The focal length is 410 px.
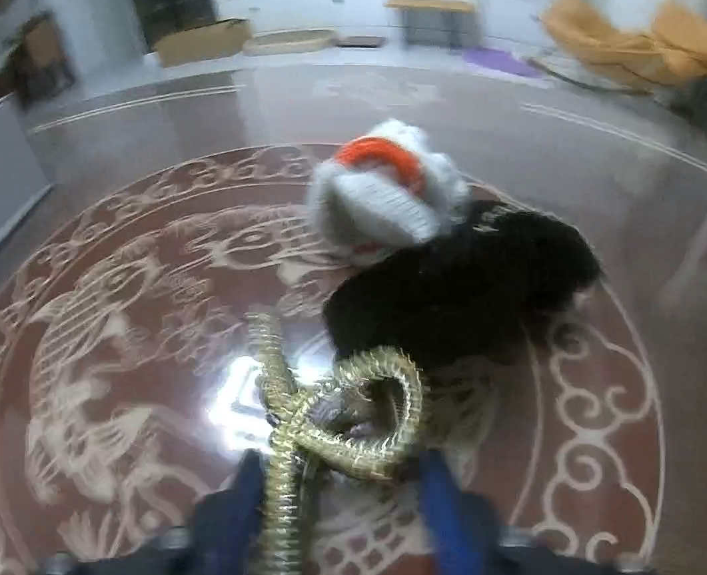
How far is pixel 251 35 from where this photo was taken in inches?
89.40

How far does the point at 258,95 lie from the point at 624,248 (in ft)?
1.019

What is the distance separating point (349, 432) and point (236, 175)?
0.182 metres

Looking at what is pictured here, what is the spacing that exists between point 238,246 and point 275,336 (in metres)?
0.066

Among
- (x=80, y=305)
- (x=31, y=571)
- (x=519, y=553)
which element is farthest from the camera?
(x=80, y=305)

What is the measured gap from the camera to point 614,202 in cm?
20.7

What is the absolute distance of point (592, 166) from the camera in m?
0.233

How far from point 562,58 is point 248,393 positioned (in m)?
2.178

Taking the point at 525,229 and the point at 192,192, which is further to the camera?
the point at 192,192

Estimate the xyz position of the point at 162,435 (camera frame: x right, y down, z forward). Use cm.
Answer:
(-6.9, 5.1, 12.9)

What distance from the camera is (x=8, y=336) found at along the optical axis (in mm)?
170

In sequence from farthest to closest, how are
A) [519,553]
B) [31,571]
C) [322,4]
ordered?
[322,4], [31,571], [519,553]

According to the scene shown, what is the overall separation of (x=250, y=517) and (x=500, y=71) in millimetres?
2164

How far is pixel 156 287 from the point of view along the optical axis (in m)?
0.180

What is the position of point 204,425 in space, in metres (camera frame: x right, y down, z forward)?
(-0.052, 0.047, 0.131)

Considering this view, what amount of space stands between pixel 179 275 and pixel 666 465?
22.1 centimetres

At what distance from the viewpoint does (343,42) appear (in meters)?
2.136

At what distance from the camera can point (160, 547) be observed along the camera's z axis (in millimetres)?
64

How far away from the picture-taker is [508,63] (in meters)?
1.866

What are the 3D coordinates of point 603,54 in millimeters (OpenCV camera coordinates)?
(915, -907, 1139)

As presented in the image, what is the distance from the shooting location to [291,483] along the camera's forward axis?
0.102 m

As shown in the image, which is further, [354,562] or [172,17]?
[172,17]

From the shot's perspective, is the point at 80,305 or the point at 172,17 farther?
the point at 172,17
